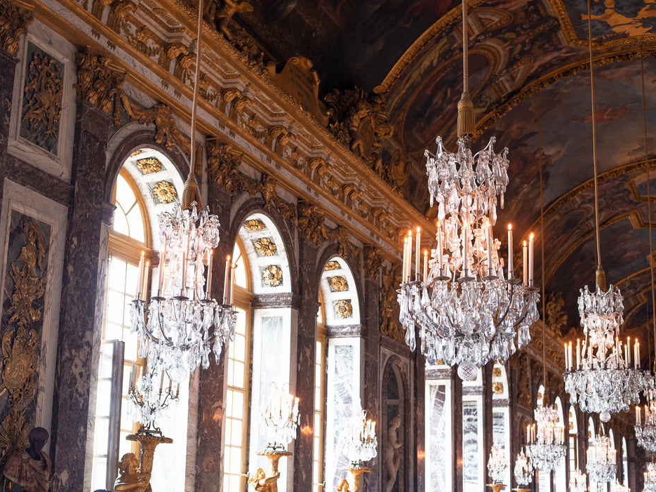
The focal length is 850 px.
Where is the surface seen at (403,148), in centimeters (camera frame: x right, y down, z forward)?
(144, -186, 1615)

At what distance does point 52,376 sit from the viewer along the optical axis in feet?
24.0

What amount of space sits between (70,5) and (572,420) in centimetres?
2752

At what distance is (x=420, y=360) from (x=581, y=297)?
18.8ft

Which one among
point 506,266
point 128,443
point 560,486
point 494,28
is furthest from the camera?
point 560,486

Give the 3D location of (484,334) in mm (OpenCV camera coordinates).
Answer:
(1259, 711, 6817)

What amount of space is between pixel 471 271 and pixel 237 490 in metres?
5.81

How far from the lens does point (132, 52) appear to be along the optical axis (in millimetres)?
8805

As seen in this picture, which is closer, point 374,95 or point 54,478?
point 54,478

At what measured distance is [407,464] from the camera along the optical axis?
51.6ft

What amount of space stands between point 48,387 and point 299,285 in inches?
214

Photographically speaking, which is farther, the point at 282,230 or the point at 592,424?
the point at 592,424

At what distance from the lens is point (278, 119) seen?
37.7 ft

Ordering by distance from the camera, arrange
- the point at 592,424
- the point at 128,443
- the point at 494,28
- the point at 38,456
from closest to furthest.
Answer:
the point at 38,456
the point at 128,443
the point at 494,28
the point at 592,424

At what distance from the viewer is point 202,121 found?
33.1ft

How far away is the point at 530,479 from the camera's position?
898 inches

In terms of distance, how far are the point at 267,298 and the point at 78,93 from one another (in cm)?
485

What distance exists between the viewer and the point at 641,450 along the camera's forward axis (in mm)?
46033

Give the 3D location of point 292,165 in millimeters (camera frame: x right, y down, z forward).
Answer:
(-522, -1166, 12342)

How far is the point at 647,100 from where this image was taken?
62.5ft

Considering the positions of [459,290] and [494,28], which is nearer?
[459,290]

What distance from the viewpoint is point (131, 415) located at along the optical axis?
28.9 ft

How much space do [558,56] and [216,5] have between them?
9139mm
